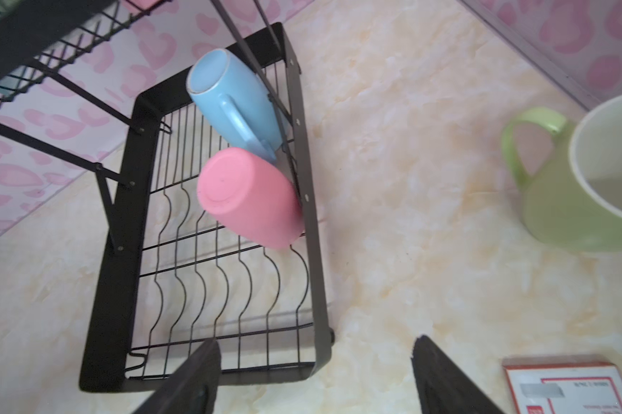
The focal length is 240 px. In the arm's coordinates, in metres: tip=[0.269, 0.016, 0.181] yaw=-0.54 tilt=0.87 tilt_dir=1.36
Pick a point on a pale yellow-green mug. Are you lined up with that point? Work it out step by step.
Pale yellow-green mug: at (585, 193)
Spot straight below the gripper: (373, 324)
Error right in the picture: about 0.140 m
Error up in the picture: about 0.074 m
Picture right, in the arm's axes = (cos(yaw), sin(yaw)) = (cos(-0.54), sin(-0.54)) = (0.858, -0.514)
Picture up, in the arm's axes = (-sin(yaw), cos(yaw)) = (0.514, 0.858)
Move = error right * picture right + error up * picture up = 0.140 * (0.858, -0.514) + 0.074 * (0.514, 0.858) = (0.158, -0.008) m
New position = tip + move = (0.269, 0.016) + (0.158, -0.008) = (0.427, 0.008) m
Length of the move = sqrt(0.158^2 + (-0.008)^2) = 0.158 m
Lined up (within 0.02 m)? 0.158 >= 0.02, so no
